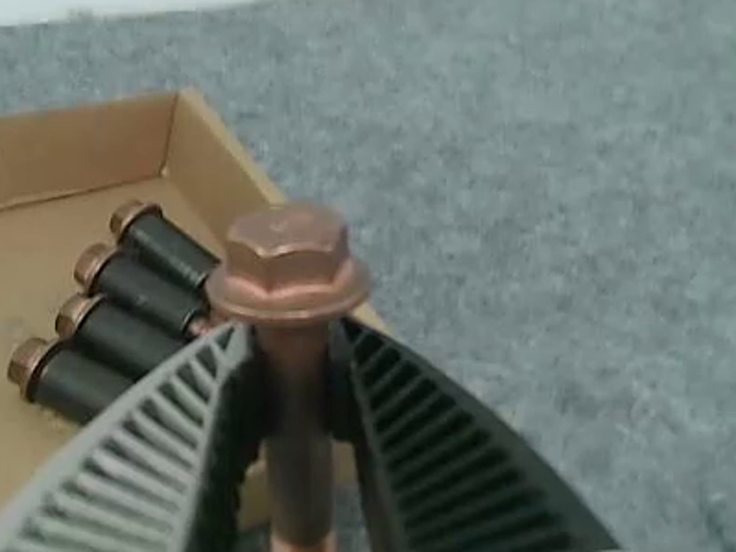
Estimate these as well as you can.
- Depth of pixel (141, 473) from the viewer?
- 9.4 cm
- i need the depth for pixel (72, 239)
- 37.6 cm
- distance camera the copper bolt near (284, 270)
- 11.0 cm
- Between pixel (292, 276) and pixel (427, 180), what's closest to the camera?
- pixel (292, 276)
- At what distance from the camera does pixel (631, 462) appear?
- 34.8 cm
